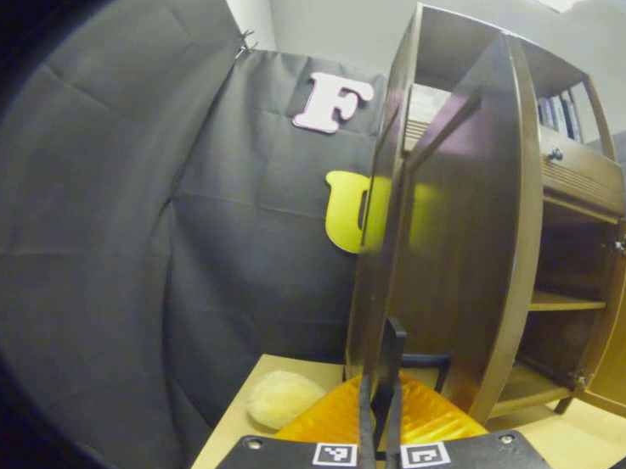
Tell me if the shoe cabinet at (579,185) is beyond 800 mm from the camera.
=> No
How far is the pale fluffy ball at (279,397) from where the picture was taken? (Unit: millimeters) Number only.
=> 446
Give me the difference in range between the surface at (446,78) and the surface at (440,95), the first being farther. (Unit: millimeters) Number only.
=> 348
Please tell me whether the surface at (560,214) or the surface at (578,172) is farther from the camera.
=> surface at (560,214)
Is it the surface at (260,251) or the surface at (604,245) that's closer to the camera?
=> surface at (604,245)
